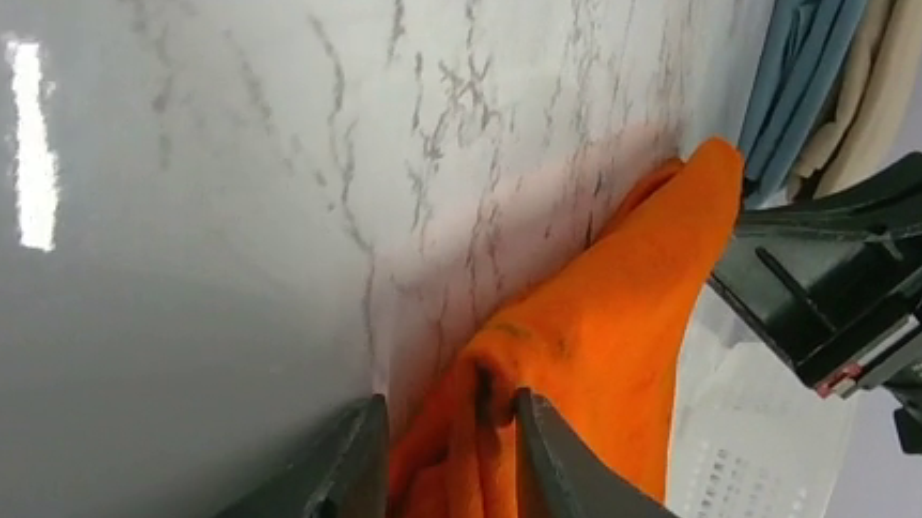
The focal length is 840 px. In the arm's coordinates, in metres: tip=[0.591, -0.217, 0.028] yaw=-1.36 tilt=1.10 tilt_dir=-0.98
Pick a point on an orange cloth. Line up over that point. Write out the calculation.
Orange cloth: pixel (591, 339)
Where the gripper would land: (382, 383)
Offset right in the picture: about 0.049 m
Offset up in the picture: about -0.013 m (measured in the arm's xy plane; from this camera angle, the point appears above the landing spot)
Picture right, in the arm's axes = (cos(yaw), sin(yaw)) = (cos(-1.36), sin(-1.36)) = (0.209, -0.978)
Picture up, in the arm's axes = (-sin(yaw), cos(yaw)) = (0.978, 0.209)
Move = offset right * picture right + offset up * picture up = 0.049 * (0.209, -0.978) + (-0.013) * (0.978, 0.209) = (-0.002, -0.051) m
Target = tip + move = (0.591, -0.217) + (-0.002, -0.051) = (0.589, -0.268) m
Length of the move = sqrt((-0.002)^2 + (-0.051)^2) = 0.051 m
Lined up already (within 0.02 m)? 0.051 >= 0.02, so no
